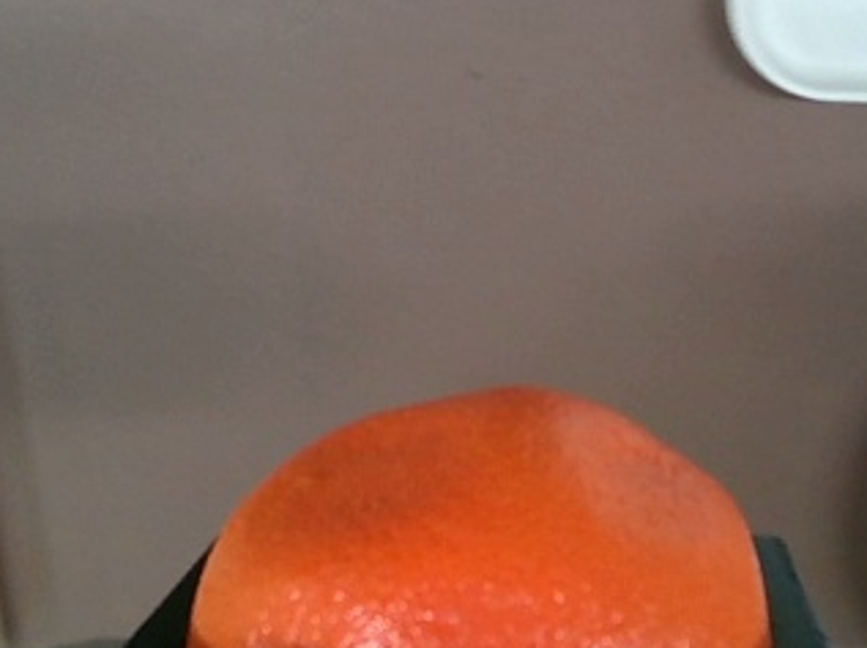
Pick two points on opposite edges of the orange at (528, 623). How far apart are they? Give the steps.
True size ≈ 6.5 cm
Endpoints: (192, 623), (767, 623)
Size in pixels = 767 - 192 = 575 px
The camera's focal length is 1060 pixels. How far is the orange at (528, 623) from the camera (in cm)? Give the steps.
Depth = focal length · true size / size in pixels = 1060 · 6.5 / 575 = 12.0 cm
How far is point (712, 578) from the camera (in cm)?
12.1
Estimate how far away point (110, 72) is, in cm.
36.4
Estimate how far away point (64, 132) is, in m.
0.37
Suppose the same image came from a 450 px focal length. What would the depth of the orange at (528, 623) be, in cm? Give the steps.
Depth = focal length · true size / size in pixels = 450 · 6.5 / 575 = 5.1 cm
